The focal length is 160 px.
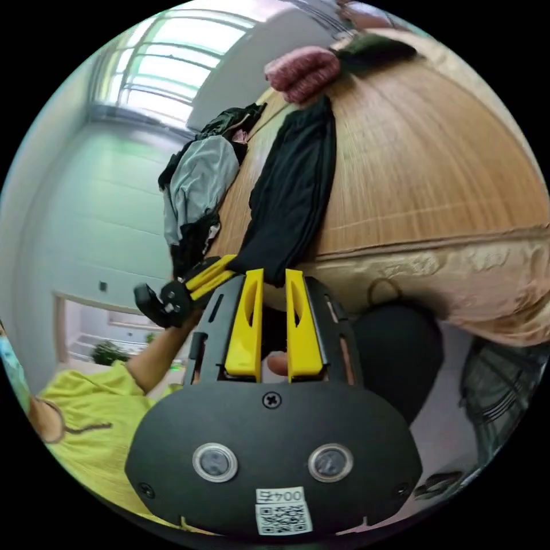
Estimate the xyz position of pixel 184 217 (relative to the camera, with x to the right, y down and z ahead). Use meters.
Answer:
(-0.492, -0.326, 0.738)

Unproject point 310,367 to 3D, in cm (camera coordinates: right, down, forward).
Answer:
(1.4, 3.7, 6.0)

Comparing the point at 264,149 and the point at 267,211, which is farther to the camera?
the point at 264,149

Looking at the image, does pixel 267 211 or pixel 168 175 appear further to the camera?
pixel 168 175

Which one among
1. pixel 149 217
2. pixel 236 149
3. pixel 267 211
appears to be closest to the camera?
pixel 267 211

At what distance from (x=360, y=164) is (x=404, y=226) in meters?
0.132

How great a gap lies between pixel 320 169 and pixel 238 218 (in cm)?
30.5

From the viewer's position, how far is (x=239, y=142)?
59.3cm

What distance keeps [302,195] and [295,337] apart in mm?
260

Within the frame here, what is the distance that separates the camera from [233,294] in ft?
0.311

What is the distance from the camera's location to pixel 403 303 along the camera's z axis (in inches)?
6.08

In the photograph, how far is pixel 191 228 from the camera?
0.644 m

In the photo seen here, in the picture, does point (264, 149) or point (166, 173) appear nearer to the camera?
point (264, 149)

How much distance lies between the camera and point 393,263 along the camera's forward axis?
150 mm

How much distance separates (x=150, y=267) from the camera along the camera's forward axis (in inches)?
65.47

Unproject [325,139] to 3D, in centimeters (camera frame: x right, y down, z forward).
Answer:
(10.1, -29.1, 25.0)

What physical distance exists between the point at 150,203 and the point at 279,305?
235.0 centimetres

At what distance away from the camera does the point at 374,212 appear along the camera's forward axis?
0.171m

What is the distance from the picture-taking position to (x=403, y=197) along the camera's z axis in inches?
5.65

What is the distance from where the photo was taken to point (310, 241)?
0.770 feet

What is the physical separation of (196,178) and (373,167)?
0.821 meters

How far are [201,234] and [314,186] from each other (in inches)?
22.06

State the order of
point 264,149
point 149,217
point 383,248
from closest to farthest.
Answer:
point 383,248
point 264,149
point 149,217
